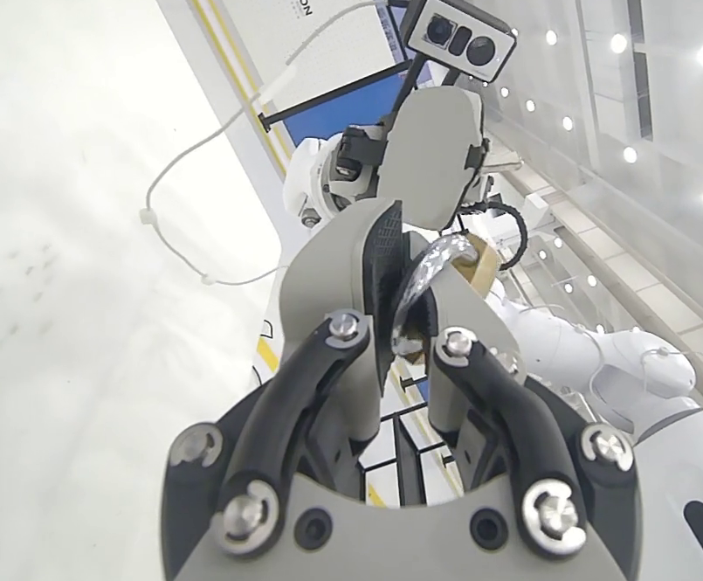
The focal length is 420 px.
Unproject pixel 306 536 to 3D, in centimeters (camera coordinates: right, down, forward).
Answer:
(-0.6, 3.6, 6.7)

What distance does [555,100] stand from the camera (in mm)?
6115

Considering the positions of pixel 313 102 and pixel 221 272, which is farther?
pixel 313 102

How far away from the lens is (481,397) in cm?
7.9

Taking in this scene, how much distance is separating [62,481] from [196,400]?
6.30 inches

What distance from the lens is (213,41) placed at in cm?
281.0

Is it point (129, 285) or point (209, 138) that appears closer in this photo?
point (129, 285)

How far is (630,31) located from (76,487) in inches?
260.05

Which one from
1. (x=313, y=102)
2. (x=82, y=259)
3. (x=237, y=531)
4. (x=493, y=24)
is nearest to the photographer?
(x=237, y=531)

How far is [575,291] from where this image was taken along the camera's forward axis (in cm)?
638.8

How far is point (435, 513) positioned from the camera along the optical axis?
6.4 cm

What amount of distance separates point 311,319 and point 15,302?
0.276 metres

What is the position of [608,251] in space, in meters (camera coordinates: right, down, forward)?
(3.974, -0.576, 5.962)

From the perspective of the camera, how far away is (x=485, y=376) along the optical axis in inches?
3.20

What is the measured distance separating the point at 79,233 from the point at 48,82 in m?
0.136

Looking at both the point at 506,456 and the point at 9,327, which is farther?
the point at 9,327

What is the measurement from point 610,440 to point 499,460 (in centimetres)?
1.9

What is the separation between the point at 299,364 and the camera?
0.278 ft

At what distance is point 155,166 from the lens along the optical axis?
0.486m

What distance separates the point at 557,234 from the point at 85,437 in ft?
23.986

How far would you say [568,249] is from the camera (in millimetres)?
6487

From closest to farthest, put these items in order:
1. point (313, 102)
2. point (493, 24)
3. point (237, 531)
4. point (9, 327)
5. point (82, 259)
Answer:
point (237, 531)
point (493, 24)
point (9, 327)
point (82, 259)
point (313, 102)

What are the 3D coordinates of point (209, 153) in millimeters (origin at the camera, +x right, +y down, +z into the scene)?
(-211, -203, 628)
